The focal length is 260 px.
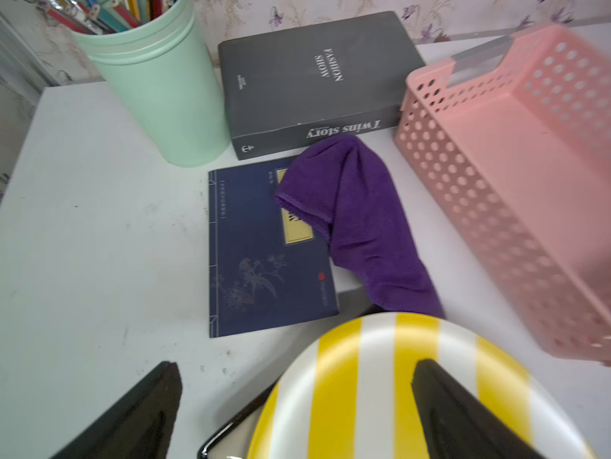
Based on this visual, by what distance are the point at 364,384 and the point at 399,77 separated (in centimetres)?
33.7

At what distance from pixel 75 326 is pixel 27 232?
14.2 cm

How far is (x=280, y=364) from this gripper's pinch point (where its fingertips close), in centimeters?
16.8

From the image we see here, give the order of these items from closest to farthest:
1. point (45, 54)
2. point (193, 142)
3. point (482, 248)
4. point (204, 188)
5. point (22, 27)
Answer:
1. point (482, 248)
2. point (193, 142)
3. point (204, 188)
4. point (22, 27)
5. point (45, 54)

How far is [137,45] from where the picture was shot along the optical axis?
20.3 cm

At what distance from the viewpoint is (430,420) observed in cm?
8.7

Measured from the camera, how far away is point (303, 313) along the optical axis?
25.3cm

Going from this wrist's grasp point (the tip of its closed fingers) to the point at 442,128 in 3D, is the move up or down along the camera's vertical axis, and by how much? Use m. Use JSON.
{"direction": "up", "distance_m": 0.141}

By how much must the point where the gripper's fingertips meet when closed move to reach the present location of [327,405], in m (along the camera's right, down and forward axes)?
(0.021, 0.087, 0.120)

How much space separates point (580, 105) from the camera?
1.006 feet

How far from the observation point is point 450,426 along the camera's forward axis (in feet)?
0.26

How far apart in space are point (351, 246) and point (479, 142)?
22.7 cm

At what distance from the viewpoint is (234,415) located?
0.23 metres

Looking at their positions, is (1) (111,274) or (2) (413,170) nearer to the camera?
(1) (111,274)

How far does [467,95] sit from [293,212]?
10.60 inches

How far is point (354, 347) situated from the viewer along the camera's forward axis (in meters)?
0.22

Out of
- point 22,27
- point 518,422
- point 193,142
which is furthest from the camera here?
point 22,27

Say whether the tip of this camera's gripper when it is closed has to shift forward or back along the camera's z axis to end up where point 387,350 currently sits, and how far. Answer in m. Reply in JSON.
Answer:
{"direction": "forward", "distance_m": 0.128}

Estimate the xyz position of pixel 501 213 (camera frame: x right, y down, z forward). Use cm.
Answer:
(17.1, -1.3, 23.0)

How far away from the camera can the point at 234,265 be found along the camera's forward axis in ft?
0.90

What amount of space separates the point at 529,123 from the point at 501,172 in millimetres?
93

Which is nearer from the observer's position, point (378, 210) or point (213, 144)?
point (378, 210)

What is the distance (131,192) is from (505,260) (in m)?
0.42

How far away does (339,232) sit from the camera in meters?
0.27

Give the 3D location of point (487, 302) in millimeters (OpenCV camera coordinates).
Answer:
(183, 69, 265)

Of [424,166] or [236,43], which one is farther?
[236,43]

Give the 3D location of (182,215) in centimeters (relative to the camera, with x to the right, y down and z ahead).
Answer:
(-15.0, -1.6, 30.8)
